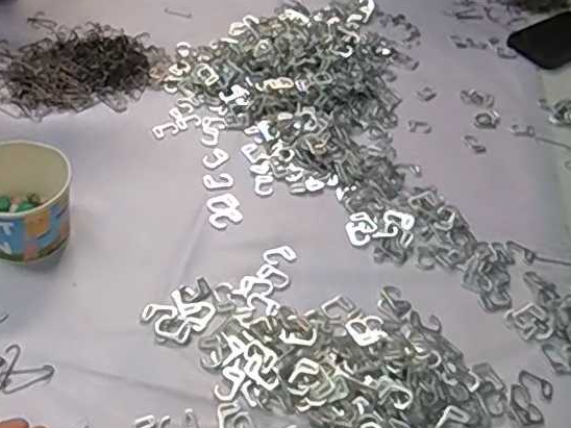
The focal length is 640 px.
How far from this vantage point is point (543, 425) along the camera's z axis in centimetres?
53.2

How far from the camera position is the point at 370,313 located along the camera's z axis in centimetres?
58.9

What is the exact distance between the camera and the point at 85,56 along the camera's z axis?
2.502ft

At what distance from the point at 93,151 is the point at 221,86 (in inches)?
7.32

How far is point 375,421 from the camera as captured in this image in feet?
1.635

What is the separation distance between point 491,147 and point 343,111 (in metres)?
0.188

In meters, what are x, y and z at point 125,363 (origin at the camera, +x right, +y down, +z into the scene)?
(-0.132, 0.124, 0.520)

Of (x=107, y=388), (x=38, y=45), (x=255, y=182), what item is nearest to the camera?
(x=107, y=388)

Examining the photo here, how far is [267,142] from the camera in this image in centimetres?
73.5

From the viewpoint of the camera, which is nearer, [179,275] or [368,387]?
[368,387]

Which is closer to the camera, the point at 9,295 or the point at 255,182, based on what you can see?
the point at 9,295

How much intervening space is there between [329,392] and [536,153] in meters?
0.447

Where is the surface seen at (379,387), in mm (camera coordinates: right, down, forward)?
(76, 140, 518)

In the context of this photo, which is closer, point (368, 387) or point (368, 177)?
point (368, 387)

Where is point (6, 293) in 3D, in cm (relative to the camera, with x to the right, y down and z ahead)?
(-24.6, 7.0, 55.0)

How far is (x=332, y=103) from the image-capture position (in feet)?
2.536

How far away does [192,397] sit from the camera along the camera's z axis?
506mm

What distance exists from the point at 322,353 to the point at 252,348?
0.193ft

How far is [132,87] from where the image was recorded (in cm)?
77.2

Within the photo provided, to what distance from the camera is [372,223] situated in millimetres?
670

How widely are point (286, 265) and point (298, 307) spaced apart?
0.051 metres

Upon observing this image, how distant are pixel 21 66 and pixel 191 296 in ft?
1.331

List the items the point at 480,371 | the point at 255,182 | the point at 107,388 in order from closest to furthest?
the point at 107,388 → the point at 480,371 → the point at 255,182
